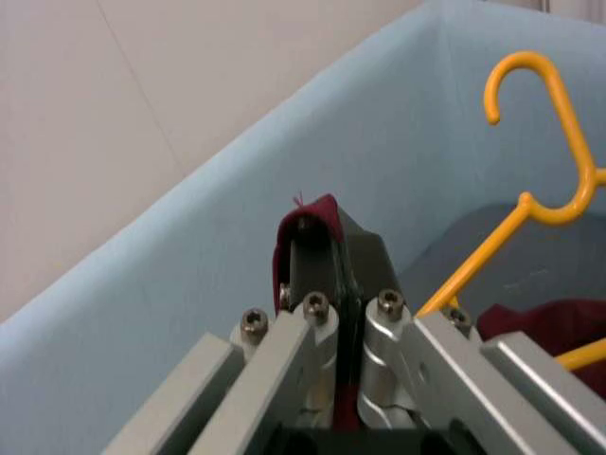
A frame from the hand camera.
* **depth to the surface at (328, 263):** 5 in
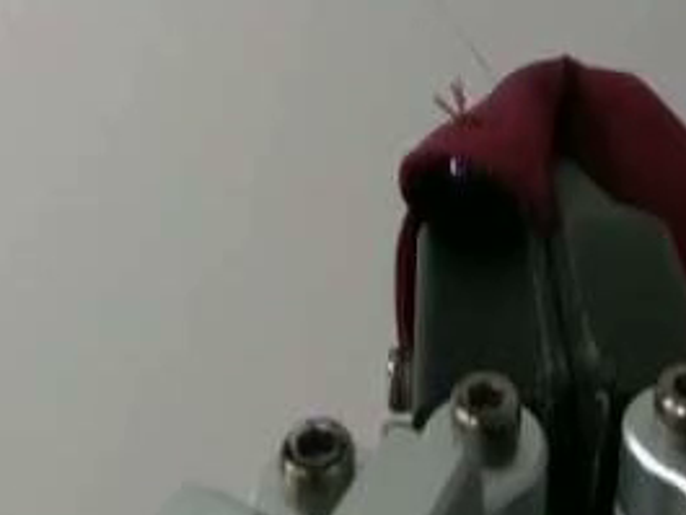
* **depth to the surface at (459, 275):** 5 in
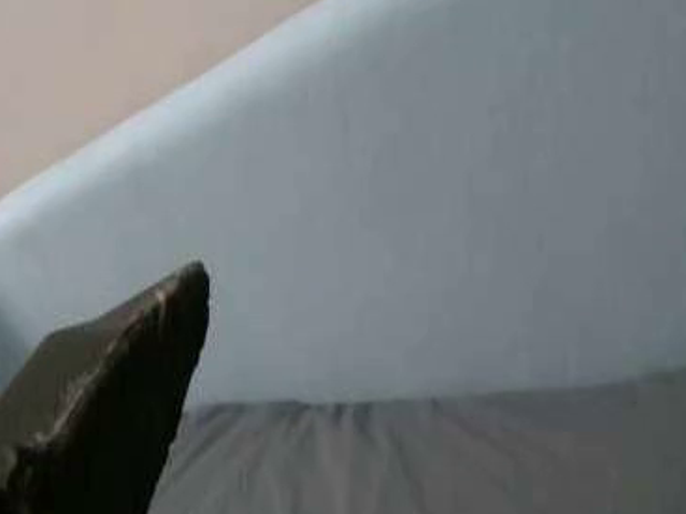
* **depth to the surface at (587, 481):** 21 in
